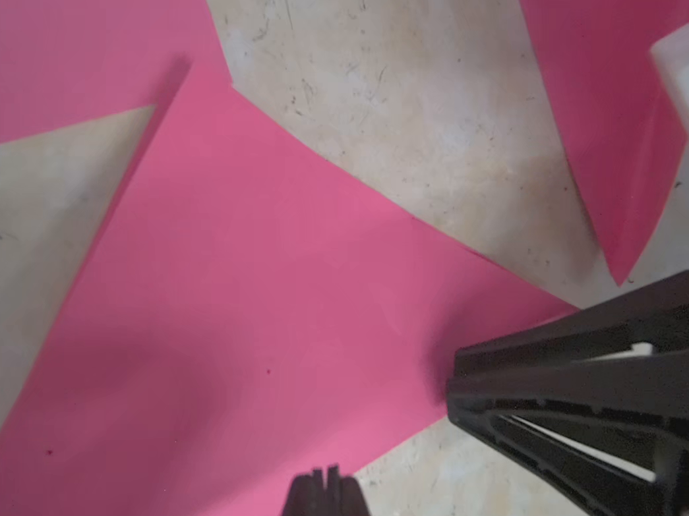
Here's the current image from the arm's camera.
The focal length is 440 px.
From the wrist camera, does the pink paper seen at x=267, y=317 show up left or right of the gripper? -> left
what's the forward distance to the pink paper seen at x=267, y=317 from the fingertips along the gripper's axis
Give it in millimeters. A rough figure will do. -> 52
